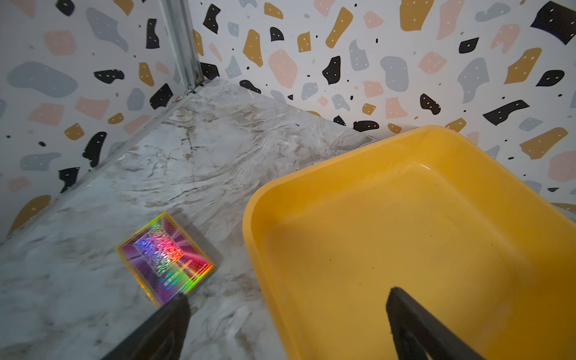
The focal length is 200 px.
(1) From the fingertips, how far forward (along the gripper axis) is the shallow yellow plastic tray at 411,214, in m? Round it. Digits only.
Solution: 0.19
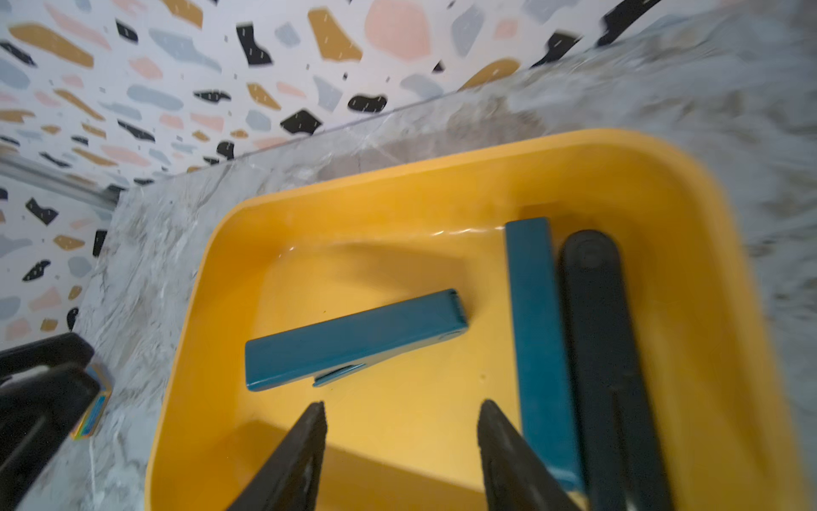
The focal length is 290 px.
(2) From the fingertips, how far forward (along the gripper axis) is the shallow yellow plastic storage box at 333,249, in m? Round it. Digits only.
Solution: 0.19
